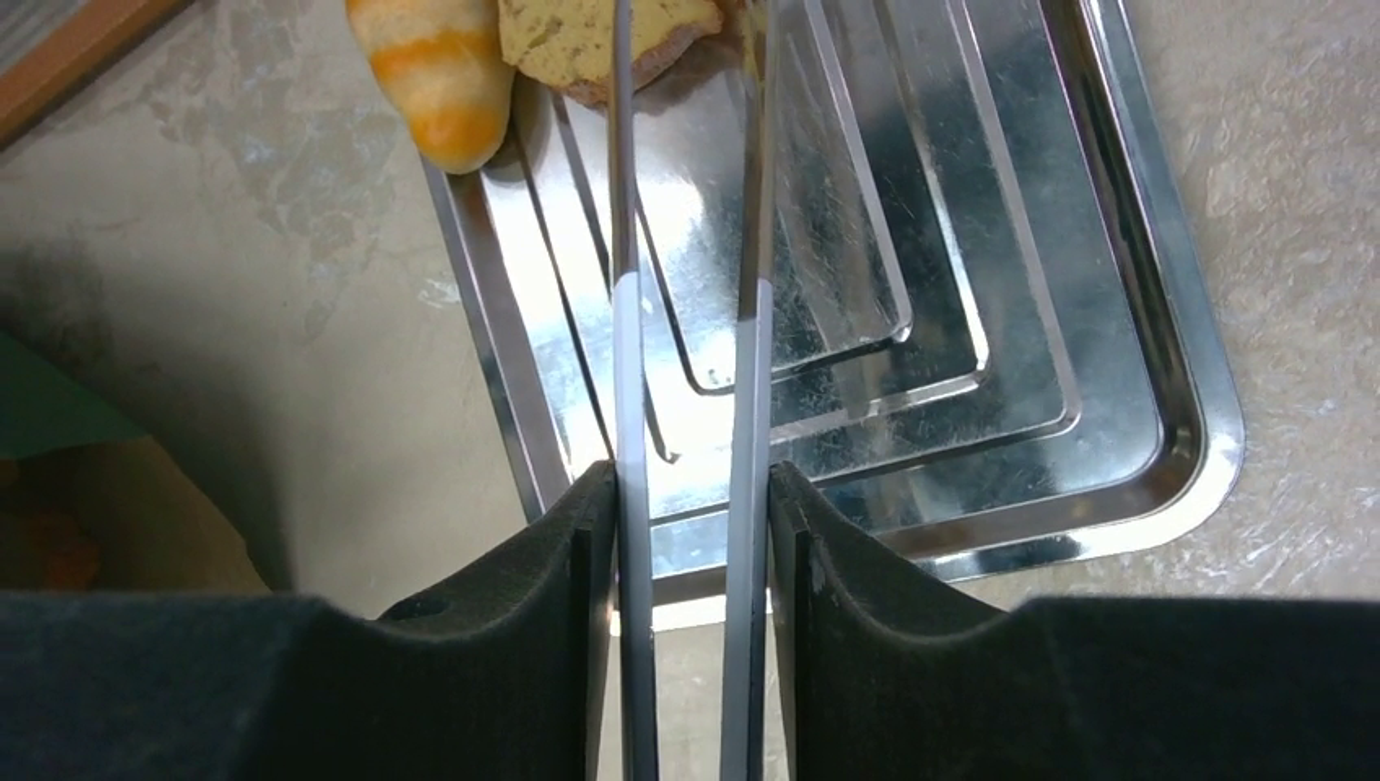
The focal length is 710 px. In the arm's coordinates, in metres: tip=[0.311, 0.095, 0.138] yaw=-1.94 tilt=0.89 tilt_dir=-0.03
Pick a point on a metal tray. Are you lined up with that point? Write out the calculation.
Metal tray: at (1008, 410)
Where the gripper would land if lowered straight down: (822, 421)
Gap right in the image: about 0.064 m
Gap up in the image: about 0.007 m
Image right, in the arm's axes = (cos(yaw), sin(yaw)) = (cos(-1.94), sin(-1.94)) = (-0.361, -0.933)
Image up, in the arm's axes = (-sin(yaw), cos(yaw)) = (0.933, -0.361)
Move = gap right * image right + gap up * image up = 0.064 * (-0.361, -0.933) + 0.007 * (0.933, -0.361) = (-0.017, -0.062) m
New position = tip + move = (0.311, 0.095) + (-0.017, -0.062) = (0.294, 0.033) m
Length of the move = sqrt((-0.017)^2 + (-0.062)^2) = 0.064 m
Lined up (within 0.02 m)? 0.064 >= 0.02, so no
